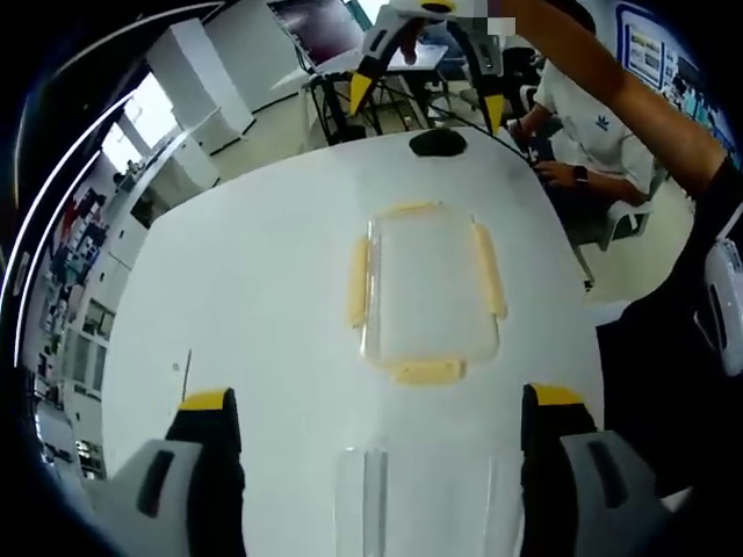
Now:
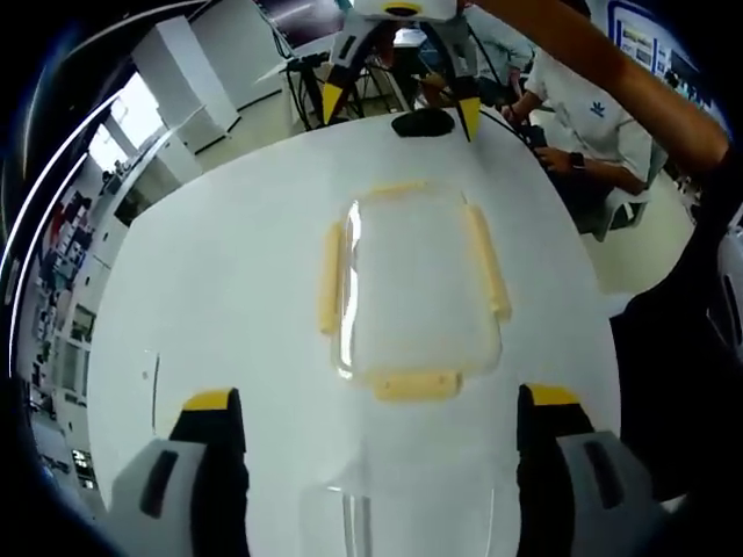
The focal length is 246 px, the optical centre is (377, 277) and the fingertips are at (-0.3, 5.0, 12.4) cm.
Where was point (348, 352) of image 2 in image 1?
[373, 343]
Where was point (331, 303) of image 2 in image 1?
[360, 303]
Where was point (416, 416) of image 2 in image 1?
[428, 396]
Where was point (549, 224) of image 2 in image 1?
[546, 241]
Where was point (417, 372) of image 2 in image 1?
[430, 360]
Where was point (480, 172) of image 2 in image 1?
[486, 192]
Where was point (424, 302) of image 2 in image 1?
[436, 304]
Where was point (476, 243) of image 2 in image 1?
[481, 256]
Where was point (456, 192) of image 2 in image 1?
[466, 211]
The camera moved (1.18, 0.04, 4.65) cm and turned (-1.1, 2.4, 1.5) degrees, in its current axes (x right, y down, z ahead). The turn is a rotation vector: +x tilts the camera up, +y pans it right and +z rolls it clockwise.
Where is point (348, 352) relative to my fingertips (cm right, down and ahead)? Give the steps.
Match in image 1: (373, 343)
Lens distortion: too large to triangulate
Estimated depth ~ 19.8 cm
Right of the camera ~ -2.4 cm
Down from the camera ~ 6.3 cm
Offset = (right, down, depth) - fingertips = (-2.4, 6.3, 19.8) - (-0.3, 5.0, 12.4) = (-2.1, 1.3, 7.4) cm
Between the fingers? no
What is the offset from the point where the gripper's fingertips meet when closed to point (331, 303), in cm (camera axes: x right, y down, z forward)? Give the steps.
Match in image 1: (360, 303)
Lens distortion: too large to triangulate
Estimated depth ~ 21.4 cm
Right of the camera = (x - centre x) * depth / focal length = (331 - 377) * 21.4 / 246 = -4.0 cm
Down from the camera = (y - centre y) * depth / focal length = (303 - 277) * 21.4 / 246 = 2.3 cm
Offset = (right, down, depth) - fingertips = (-4.0, 2.3, 21.4) - (-0.3, 5.0, 12.4) = (-3.7, -2.7, 9.0) cm
Between the fingers? no
